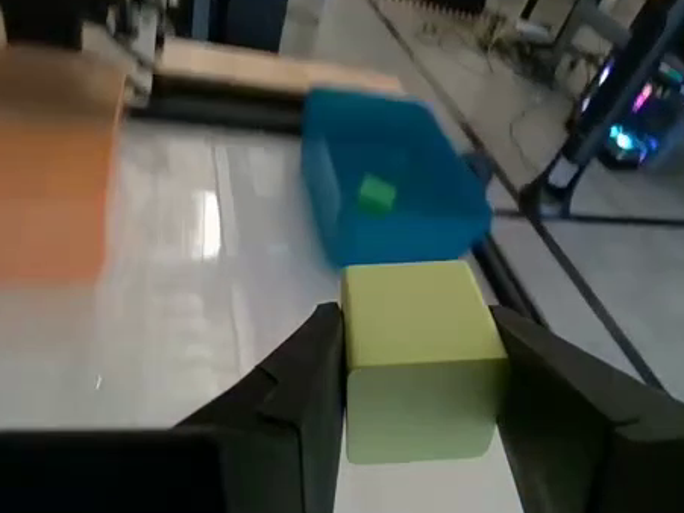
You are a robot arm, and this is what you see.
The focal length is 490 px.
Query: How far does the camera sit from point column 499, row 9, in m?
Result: The depth is 3.985 m.
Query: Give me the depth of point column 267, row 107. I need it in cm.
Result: Close to 52.0 cm.
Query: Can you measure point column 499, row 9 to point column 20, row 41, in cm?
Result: approx 433.4 cm
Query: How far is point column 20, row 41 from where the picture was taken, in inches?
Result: That's 15.5 in.
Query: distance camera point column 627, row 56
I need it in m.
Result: 1.794 m or so.
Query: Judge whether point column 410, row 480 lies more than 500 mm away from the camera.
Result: no
